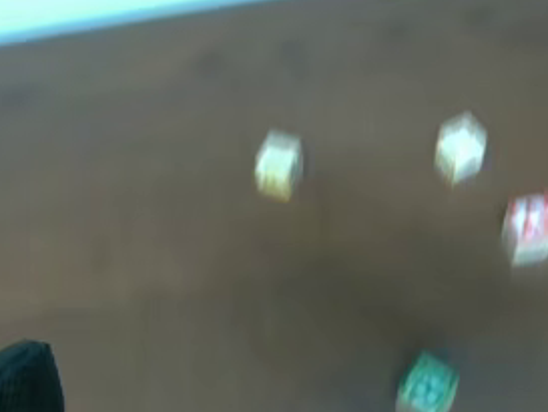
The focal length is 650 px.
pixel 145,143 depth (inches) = 24.8
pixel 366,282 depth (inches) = 20.2
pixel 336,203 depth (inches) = 22.0
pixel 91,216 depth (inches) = 23.2
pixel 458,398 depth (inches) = 17.8
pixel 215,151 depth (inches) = 24.1
